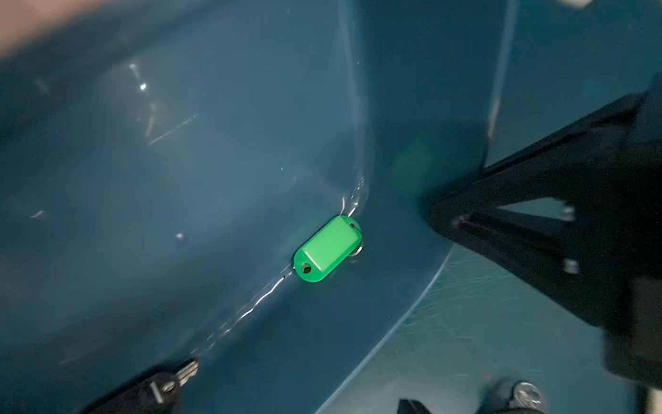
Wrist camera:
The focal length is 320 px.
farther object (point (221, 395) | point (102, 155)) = point (221, 395)
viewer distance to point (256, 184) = 5.8 inches
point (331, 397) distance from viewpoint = 6.1 inches
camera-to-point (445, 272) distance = 8.6 inches
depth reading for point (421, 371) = 7.7 inches
